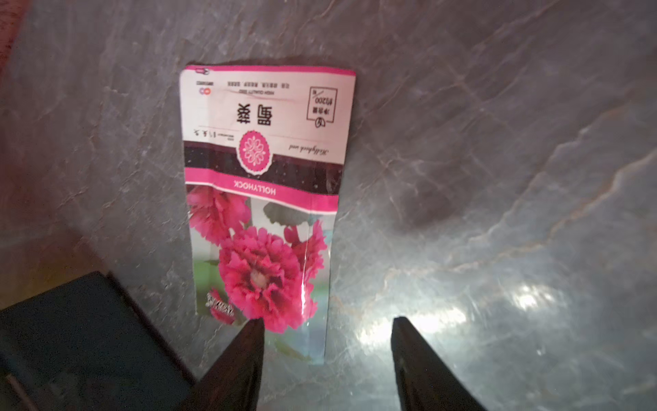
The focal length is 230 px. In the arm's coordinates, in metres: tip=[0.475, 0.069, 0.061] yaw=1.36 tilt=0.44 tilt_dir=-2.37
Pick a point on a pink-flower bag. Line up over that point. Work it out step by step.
Pink-flower bag: at (265, 119)
Spot straight below the gripper: (355, 274)
Gap right in the picture ≈ -0.054 m
Gap up in the picture ≈ 0.085 m
Picture right, in the arm's axes = (cos(yaw), sin(yaw)) = (cos(1.36), sin(1.36)) = (0.209, 0.978)
Picture up, in the arm's axes = (-sin(yaw), cos(yaw)) = (-0.978, 0.209)
Move = gap right · picture right + gap up · picture up = -0.054 · (0.209, 0.978) + 0.085 · (-0.978, 0.209) = (-0.094, -0.035) m
Target = tip + move = (0.475, 0.069) + (-0.094, -0.035) = (0.381, 0.034) m
Length of the move = √((-0.094)² + (-0.035)²) = 0.100 m
Lined up before moving (within 0.02 m)? 0.100 ≥ 0.02, so no
